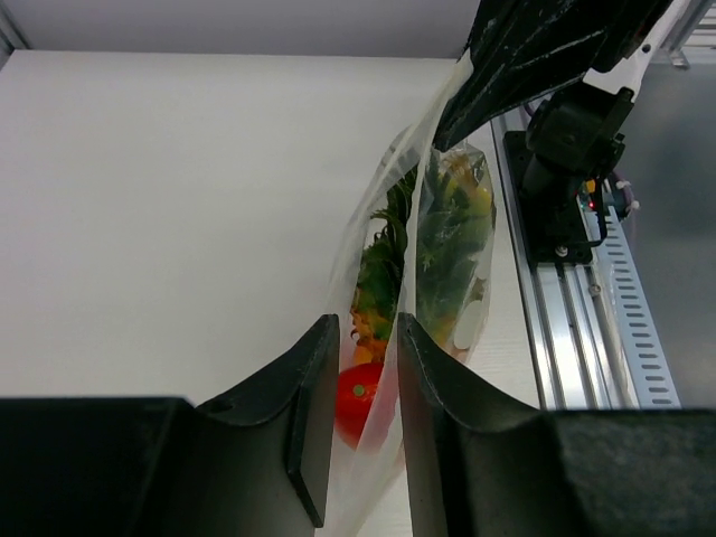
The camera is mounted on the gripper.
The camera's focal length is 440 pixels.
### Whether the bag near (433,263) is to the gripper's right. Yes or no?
Yes.

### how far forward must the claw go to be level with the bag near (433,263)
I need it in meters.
I'd say 0.068 m.

